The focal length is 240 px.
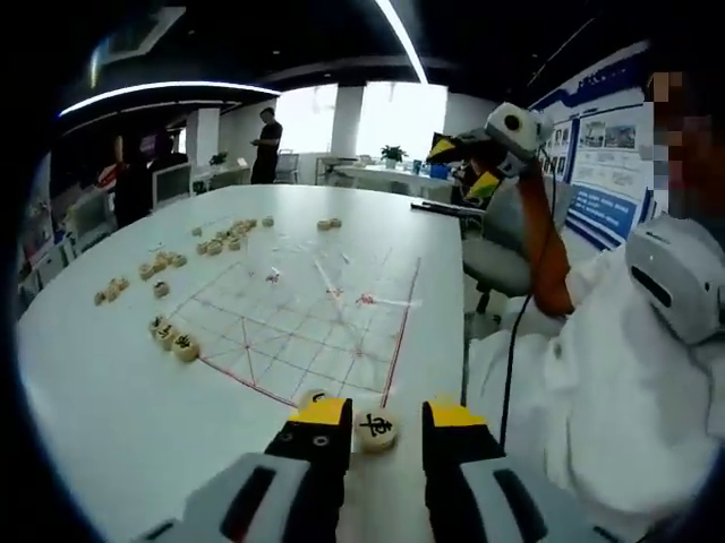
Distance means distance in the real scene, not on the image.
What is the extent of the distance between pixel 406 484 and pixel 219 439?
0.401 feet

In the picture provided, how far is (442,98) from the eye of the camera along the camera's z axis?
3349 mm

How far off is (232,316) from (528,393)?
1.023 feet

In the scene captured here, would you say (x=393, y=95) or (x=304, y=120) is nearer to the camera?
(x=393, y=95)

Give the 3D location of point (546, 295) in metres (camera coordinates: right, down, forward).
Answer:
(0.318, 0.004, 0.376)

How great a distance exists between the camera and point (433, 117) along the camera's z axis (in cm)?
359.6

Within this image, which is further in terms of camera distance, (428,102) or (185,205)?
(428,102)

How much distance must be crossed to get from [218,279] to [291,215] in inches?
11.86

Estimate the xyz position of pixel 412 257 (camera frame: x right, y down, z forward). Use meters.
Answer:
(0.052, -0.056, 0.366)

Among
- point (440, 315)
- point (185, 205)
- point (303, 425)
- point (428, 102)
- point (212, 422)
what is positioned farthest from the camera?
point (428, 102)

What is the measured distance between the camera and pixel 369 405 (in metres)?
0.154

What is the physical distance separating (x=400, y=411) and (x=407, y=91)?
17.180ft

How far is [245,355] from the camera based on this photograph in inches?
6.86

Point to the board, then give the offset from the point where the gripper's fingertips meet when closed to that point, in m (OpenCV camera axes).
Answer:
(306, 322), offset (-0.066, -0.023, 0.095)

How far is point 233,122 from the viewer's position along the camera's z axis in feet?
14.032

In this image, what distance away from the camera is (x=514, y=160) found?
0.850ft

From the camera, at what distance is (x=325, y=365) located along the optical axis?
0.180m

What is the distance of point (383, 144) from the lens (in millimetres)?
4105
